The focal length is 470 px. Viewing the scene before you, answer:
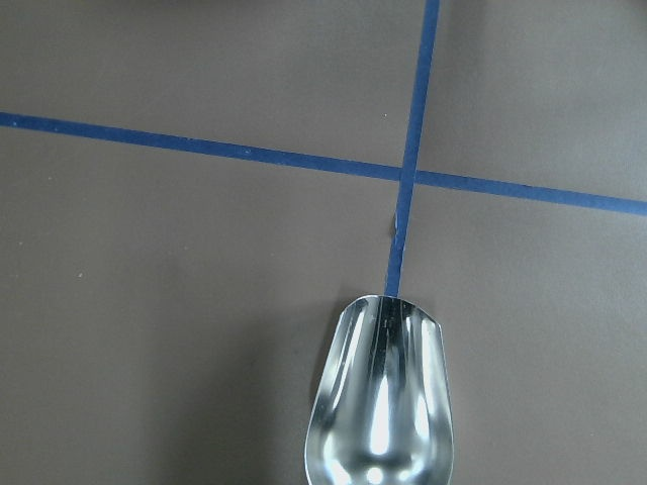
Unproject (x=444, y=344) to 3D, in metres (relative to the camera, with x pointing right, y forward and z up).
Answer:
(0.087, 0.340, -0.075)

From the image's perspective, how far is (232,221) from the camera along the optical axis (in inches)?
13.31

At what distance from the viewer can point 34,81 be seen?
1.106 feet

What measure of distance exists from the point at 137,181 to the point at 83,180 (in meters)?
0.039

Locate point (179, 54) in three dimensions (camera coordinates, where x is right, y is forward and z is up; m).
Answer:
(-0.105, 0.338, 0.135)

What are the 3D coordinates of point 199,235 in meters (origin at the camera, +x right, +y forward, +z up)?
(-0.090, 0.338, 0.004)

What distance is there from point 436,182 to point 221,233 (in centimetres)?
16.0

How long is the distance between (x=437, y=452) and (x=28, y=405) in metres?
0.290

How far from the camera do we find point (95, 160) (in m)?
0.337

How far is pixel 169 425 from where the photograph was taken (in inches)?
13.26

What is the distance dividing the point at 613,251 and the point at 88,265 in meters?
0.381

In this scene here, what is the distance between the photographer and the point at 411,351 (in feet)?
1.055

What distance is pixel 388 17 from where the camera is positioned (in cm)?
34.0

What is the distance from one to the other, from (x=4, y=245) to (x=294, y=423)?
0.246 meters

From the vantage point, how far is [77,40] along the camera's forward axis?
1.107ft

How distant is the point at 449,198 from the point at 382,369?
0.131 m

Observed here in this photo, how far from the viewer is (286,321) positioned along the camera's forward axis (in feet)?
1.110

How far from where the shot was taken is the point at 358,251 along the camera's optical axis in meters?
0.339
